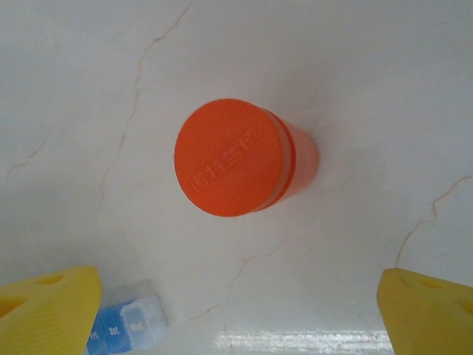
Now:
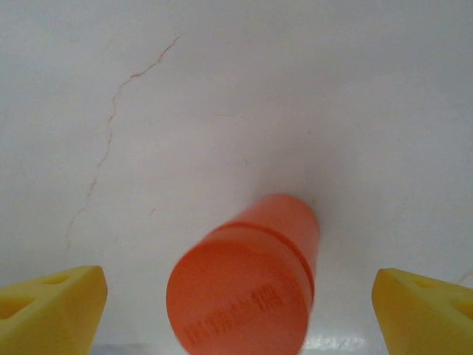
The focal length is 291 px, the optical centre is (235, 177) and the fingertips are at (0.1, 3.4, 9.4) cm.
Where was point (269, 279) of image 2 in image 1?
[252, 124]
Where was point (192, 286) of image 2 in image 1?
[194, 141]
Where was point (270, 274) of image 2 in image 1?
[253, 120]
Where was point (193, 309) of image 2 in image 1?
[195, 161]
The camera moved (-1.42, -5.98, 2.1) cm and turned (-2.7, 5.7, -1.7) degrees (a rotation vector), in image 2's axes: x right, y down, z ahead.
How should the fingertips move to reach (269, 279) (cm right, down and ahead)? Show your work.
In image 1: (252, 124)
Lens distortion: small
Corrected for the turn = (252, 124) rotated by (2.7, -5.7, 1.7) degrees = (225, 110)
Disparity in y = 110 − 279 = -169 px
Pixels from centre = 110 − 177 = -67 px
Depth = (focal length × move down − pixels from centre × move ahead) ÷ disparity = (291 × (-5.98) − (-67) × 2.1) ÷ (-169) = (-1740.18 − (-140.7)) ÷ (-169) = -1599.48 ÷ (-169) = 9.5 cm
Right of the camera = (x − centre x) × depth ÷ focal length = (269 − 235) × 9.5 ÷ 291 = 1.1 cm
Down from the camera = (y − centre y) × depth ÷ focal length = (279 − 177) × 9.5 ÷ 291 = 3.3 cm
Offset = (right, down, depth) − fingertips = (1.1, 3.3, 9.5) − (0.1, 3.4, 9.4) = (1.0, -0.1, 0.1) cm
Would the fingertips close on that exact spot? yes
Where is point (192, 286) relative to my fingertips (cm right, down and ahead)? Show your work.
In image 1: (194, 141)
Lens distortion: small
Corrected for the turn = (194, 141) rotated by (2.7, -5.7, 1.7) degrees = (165, 124)
Disparity in y = 124 − 286 = -162 px
Pixels from centre = 124 − 177 = -53 px
Depth = (focal length × move down − pixels from centre × move ahead) ÷ disparity = (291 × (-5.98) − (-53) × 2.1) ÷ (-162) = (-1740.18 − (-111.3)) ÷ (-162) = -1628.88 ÷ (-162) = 10.1 cm
Right of the camera = (x − centre x) × depth ÷ focal length = (192 − 235) × 10.1 ÷ 291 = -1.5 cm
Down from the camera = (y − centre y) × depth ÷ focal length = (286 − 177) × 10.1 ÷ 291 = 3.8 cm
Offset = (right, down, depth) − fingertips = (-1.5, 3.8, 10.1) − (0.1, 3.4, 9.4) = (-1.6, 0.4, 0.7) cm
Would the fingertips close on that exact spot? yes
